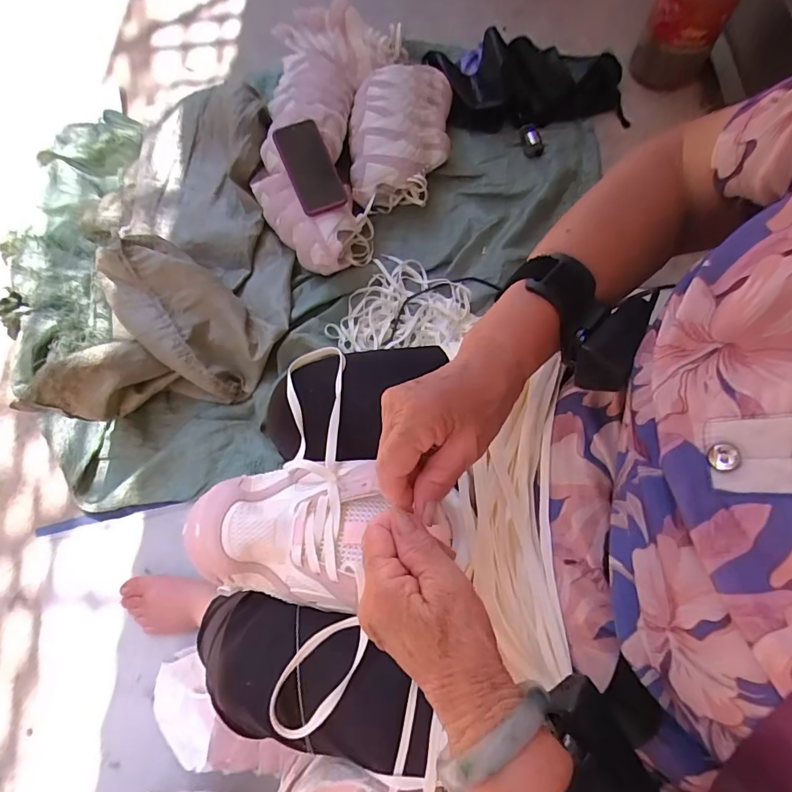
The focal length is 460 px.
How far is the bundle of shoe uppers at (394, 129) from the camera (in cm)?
100.1
